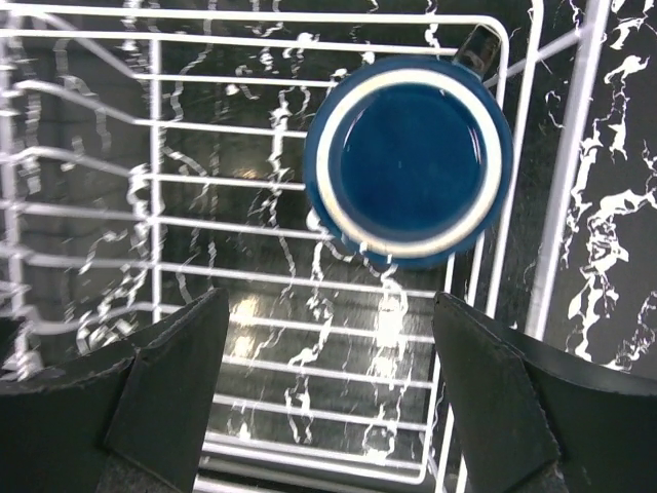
Query: What's the sideways correction so the jaws line up with the dark blue cup?
Result: Right by 1.2 inches
Query: am i left of the white dish rack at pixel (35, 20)
Return a boolean.
Result: False
